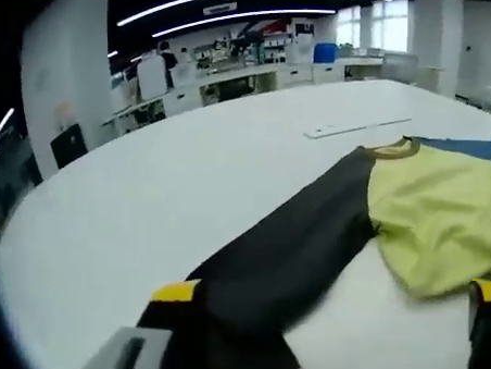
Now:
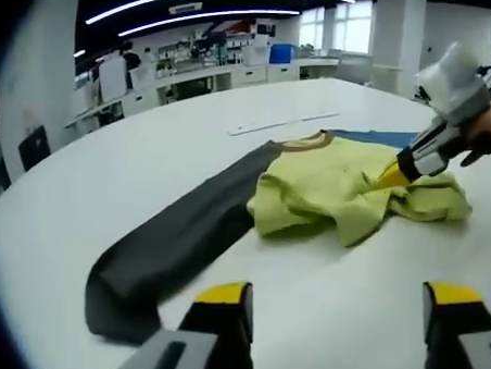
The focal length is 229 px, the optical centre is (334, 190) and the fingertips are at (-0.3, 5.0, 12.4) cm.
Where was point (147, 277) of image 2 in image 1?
[268, 304]
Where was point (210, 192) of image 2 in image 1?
[314, 201]
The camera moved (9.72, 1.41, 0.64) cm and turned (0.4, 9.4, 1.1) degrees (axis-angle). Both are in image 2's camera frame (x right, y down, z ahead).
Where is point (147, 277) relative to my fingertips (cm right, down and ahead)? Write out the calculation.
In image 1: (268, 304)
Lens distortion: too large to triangulate
Depth ≈ 14.9 cm
Right of the camera ≈ -17.6 cm
Down from the camera ≈ 8.1 cm
Offset = (right, down, depth) − fingertips = (-17.6, 8.1, 14.9) − (-0.3, 5.0, 12.4) = (-17.3, 3.1, 2.5) cm
Would closing now pinch that exact spot? no
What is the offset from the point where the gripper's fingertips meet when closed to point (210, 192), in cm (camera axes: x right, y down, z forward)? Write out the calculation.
In image 1: (314, 201)
Lens distortion: too large to triangulate
Depth ≈ 27.8 cm
Right of the camera ≈ -16.8 cm
Down from the camera ≈ 0.3 cm
Offset = (right, down, depth) − fingertips = (-16.8, 0.3, 27.8) − (-0.3, 5.0, 12.4) = (-16.5, -4.7, 15.4) cm
Would closing now pinch that exact spot? no
